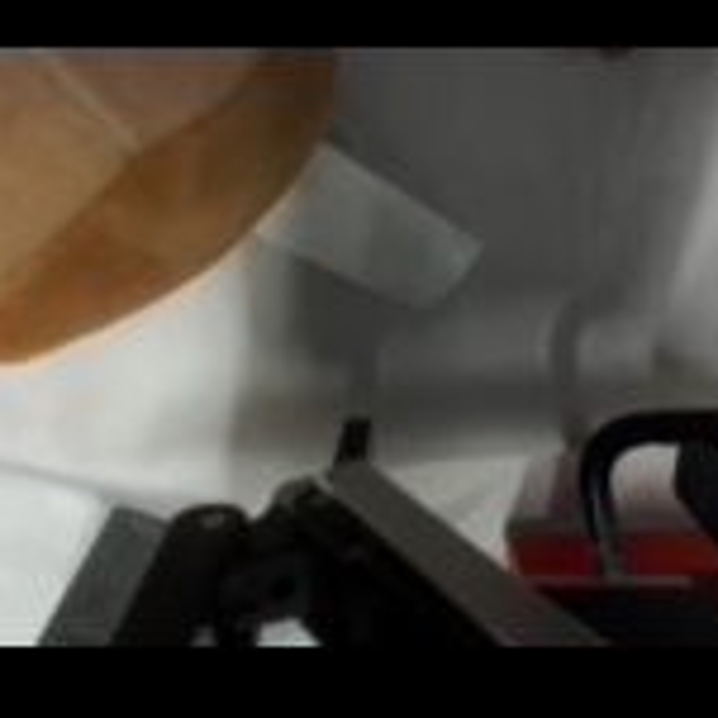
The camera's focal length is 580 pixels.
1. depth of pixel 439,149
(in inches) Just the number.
5.7
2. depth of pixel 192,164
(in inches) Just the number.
3.4
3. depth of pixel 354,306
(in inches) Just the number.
6.5
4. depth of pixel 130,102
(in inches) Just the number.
3.0
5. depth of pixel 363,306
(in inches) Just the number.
6.5
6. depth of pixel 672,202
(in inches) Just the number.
5.9
